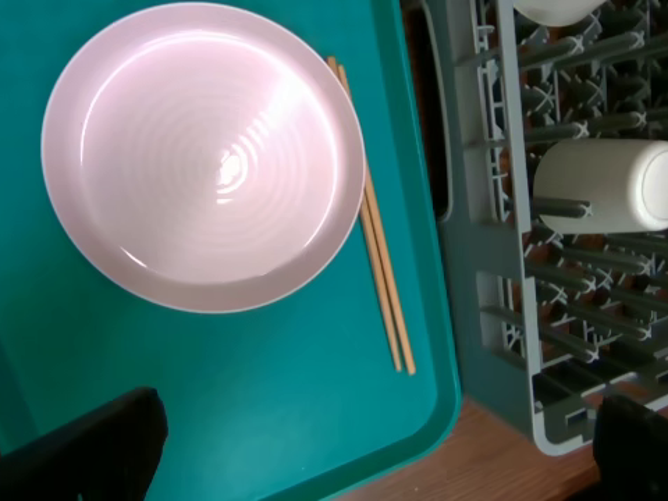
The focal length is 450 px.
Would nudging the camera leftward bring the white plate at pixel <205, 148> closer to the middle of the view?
yes

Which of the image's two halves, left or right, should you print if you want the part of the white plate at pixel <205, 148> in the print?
left

